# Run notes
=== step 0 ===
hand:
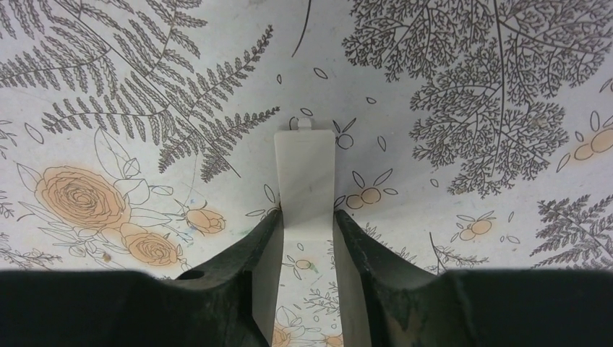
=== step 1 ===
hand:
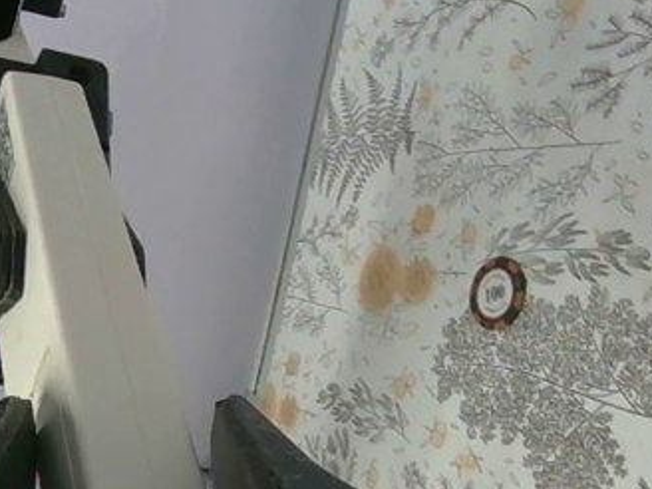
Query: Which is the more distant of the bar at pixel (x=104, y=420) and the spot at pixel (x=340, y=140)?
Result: spot at pixel (x=340, y=140)
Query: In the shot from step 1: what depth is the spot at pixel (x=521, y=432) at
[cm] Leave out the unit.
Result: 46.8
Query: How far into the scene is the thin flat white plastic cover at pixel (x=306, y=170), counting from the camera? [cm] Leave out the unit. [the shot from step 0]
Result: 13.4
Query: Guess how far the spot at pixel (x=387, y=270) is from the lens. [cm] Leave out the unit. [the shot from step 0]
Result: 7.5
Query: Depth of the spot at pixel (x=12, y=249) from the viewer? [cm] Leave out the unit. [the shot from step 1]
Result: 15.8
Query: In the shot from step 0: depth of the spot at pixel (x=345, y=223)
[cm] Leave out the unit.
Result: 12.0
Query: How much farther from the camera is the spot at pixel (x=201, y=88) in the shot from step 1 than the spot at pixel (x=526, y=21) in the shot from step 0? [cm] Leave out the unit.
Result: 64.8
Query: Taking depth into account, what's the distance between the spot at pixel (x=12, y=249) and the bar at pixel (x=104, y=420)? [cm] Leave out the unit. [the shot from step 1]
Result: 4.9
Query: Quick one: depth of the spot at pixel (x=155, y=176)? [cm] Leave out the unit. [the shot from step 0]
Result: 13.7
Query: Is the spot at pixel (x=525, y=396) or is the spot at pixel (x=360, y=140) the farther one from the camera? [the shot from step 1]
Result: spot at pixel (x=360, y=140)
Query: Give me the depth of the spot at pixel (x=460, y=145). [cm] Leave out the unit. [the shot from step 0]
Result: 12.7
